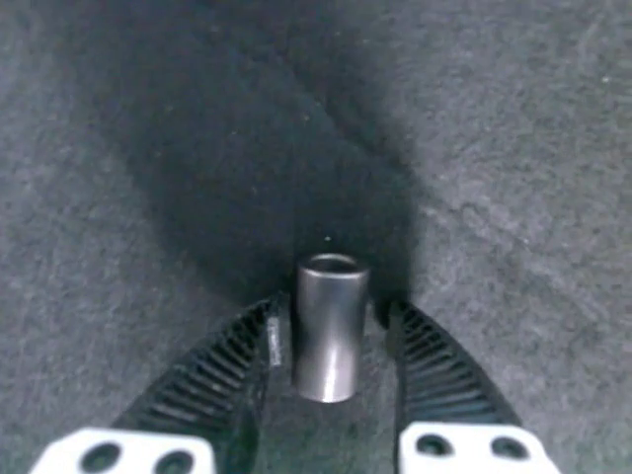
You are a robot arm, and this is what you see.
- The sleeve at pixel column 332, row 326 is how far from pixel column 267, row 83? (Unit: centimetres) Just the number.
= 6.5
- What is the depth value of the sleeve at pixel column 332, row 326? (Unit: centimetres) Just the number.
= 11.1
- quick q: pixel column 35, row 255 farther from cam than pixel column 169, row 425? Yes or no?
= Yes
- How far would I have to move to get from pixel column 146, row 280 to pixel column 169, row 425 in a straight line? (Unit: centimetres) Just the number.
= 6.3
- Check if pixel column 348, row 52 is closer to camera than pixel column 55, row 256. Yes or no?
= Yes
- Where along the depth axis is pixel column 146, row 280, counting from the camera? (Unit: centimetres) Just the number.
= 13.7
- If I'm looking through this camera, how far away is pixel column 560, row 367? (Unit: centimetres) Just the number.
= 13.4
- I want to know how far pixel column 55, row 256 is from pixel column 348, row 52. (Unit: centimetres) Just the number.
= 10.4
